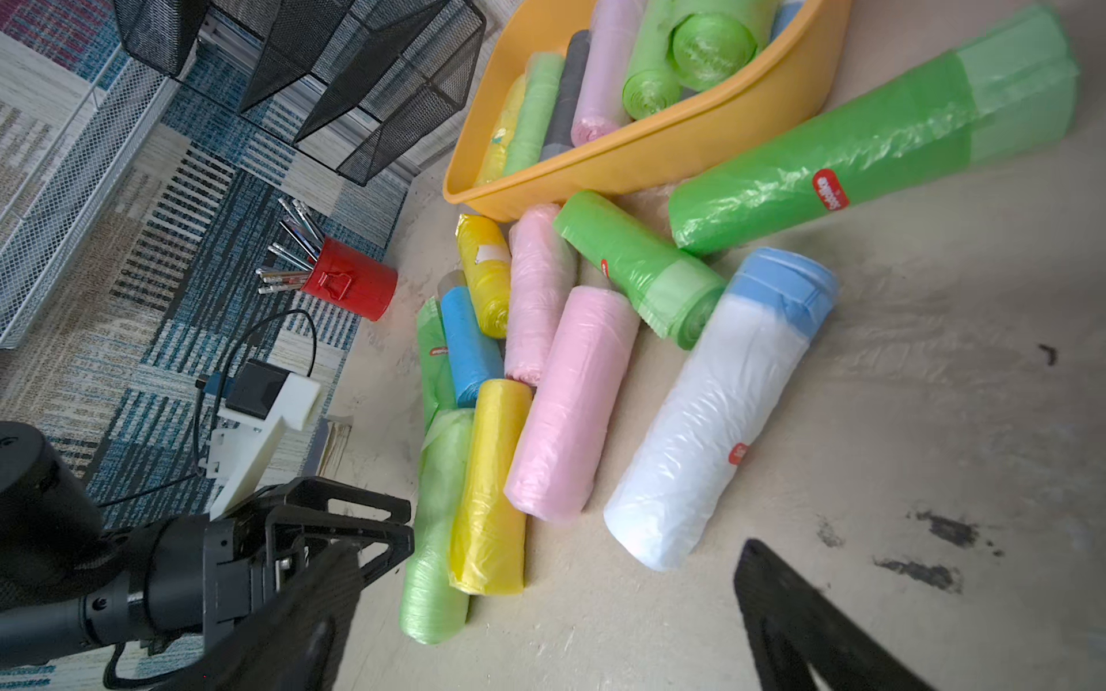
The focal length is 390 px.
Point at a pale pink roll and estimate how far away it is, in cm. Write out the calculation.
Location: (559, 450)
Opposite edges: (536, 393), (610, 414)
Apparent size = √((610 - 536)² + (414 - 393)²) = 77 px
True size ≈ 4.8 cm
Distance from the camera = focal length × true size / apparent size = 390 × 4.8 / 77 = 24.3 cm
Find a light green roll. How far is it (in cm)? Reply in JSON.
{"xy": [547, 63], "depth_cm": 38.5}
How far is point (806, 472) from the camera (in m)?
0.18
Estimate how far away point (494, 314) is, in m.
0.34
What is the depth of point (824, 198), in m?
0.19
